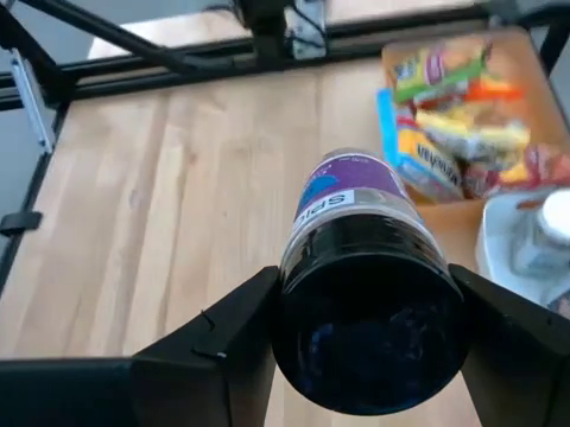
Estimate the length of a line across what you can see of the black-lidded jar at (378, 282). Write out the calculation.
Actual size ≈ 3.7 cm
Edges: (283, 282), (451, 282)
Apparent size = 451 - 283 = 168 px
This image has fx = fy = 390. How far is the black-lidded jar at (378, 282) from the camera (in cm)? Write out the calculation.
Depth = focal length × actual size / apparent size = 390 × 3.7 / 168 = 8.6 cm
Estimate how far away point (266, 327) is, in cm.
8.4
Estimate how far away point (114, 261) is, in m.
0.495
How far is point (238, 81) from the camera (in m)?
0.624
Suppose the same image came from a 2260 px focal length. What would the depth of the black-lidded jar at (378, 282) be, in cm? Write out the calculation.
Depth = focal length × actual size / apparent size = 2260 × 3.7 / 168 = 49.8 cm
